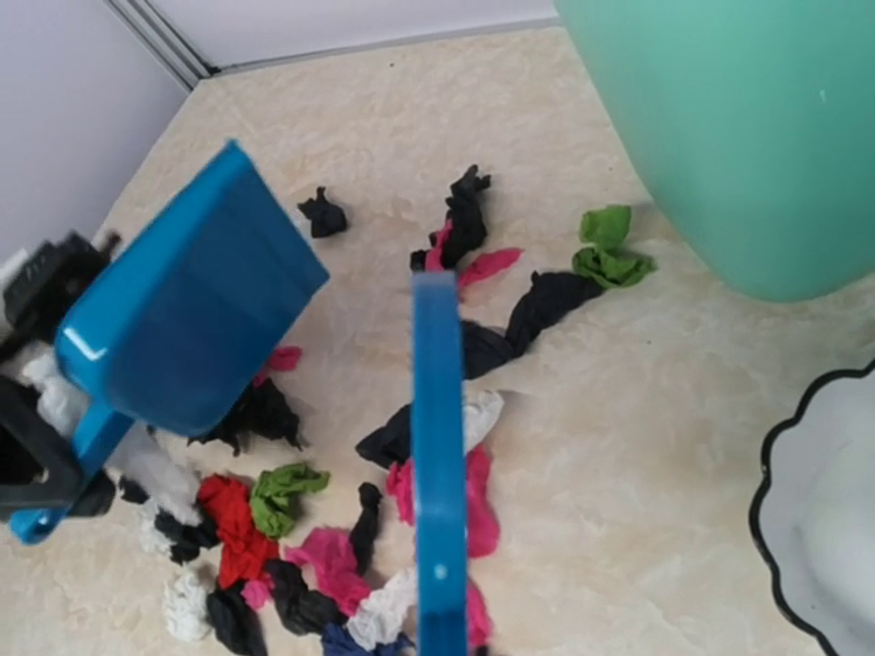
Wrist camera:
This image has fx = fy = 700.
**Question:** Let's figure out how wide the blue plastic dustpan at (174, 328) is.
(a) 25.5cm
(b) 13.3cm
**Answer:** b

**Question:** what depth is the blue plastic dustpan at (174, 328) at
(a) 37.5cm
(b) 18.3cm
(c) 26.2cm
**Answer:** c

